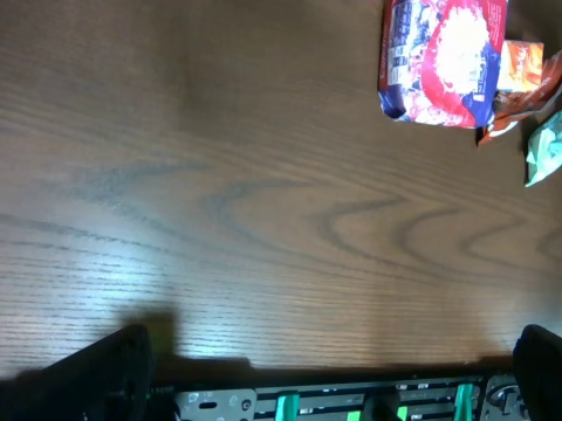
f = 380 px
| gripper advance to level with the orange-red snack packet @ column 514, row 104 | 38 centimetres. |
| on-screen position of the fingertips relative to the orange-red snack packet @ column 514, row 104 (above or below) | Below. |
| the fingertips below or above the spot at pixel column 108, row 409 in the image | Above. |
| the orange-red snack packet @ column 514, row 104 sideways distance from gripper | Right by 21 centimetres. |
